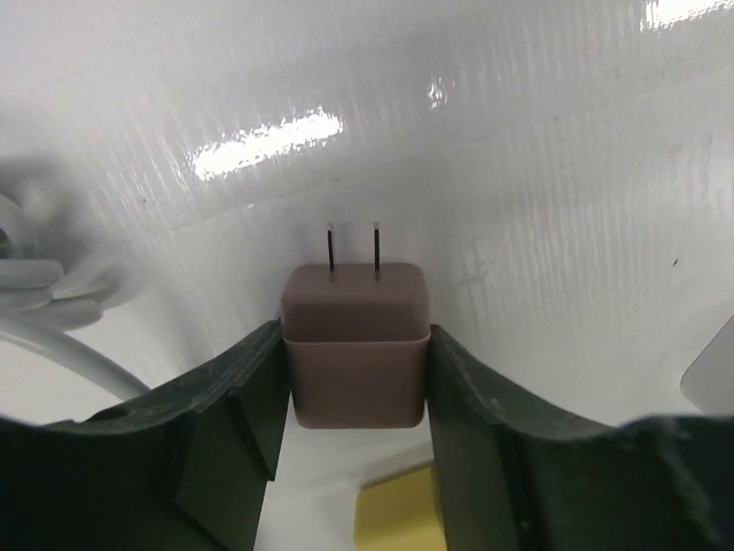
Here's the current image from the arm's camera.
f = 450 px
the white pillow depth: white pillow not visible
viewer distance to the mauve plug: 12.1 cm
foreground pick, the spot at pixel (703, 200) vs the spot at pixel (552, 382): the spot at pixel (703, 200)
